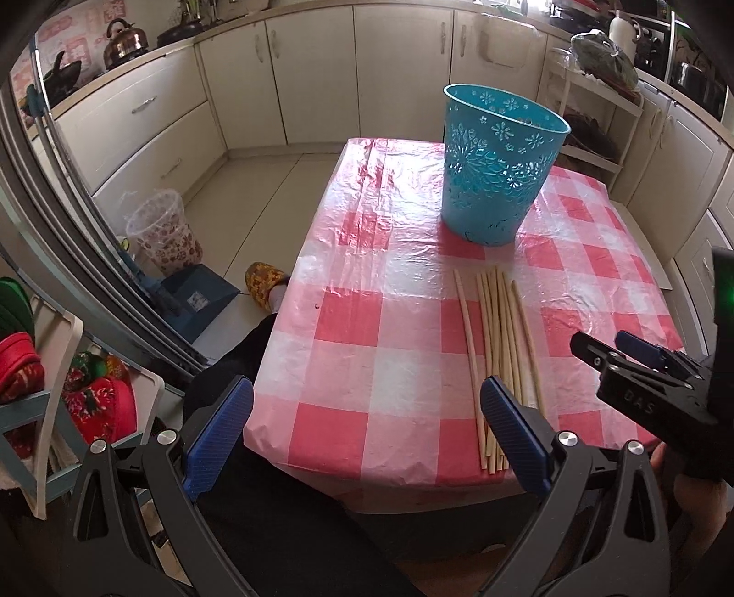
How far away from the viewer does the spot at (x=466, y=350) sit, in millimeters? 229 mm
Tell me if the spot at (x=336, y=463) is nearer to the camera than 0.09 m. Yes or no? No
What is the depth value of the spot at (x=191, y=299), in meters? 0.783 m
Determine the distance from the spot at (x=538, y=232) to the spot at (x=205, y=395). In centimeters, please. 44.3 cm
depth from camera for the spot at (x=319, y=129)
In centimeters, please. 111.6 cm
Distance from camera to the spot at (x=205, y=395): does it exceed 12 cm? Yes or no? Yes
